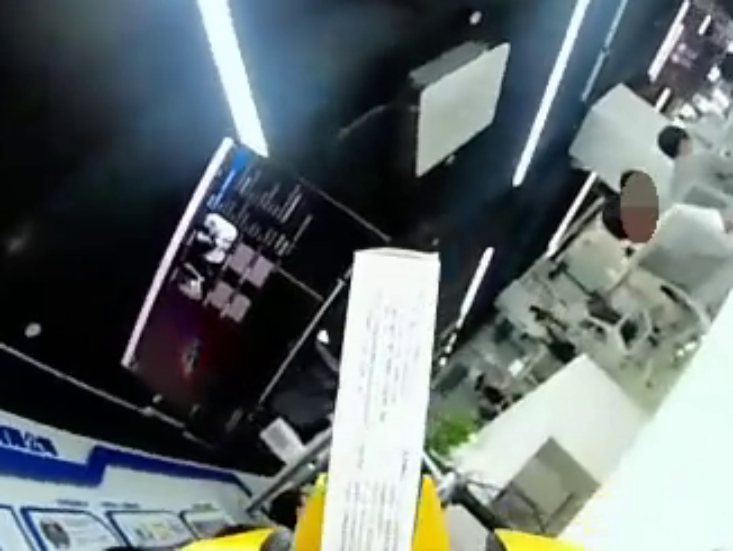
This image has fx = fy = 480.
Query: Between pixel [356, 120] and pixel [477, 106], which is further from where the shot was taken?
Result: pixel [477, 106]
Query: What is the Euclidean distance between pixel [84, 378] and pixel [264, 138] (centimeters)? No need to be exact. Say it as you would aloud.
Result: one hundred eighty-nine centimetres
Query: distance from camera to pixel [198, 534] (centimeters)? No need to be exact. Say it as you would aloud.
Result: two hundred seventy centimetres
